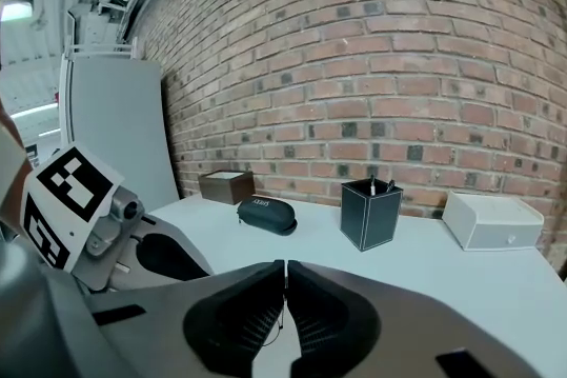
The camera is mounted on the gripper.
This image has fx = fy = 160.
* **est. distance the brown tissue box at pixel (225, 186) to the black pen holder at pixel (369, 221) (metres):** 0.459
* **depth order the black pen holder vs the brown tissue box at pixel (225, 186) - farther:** brown tissue box
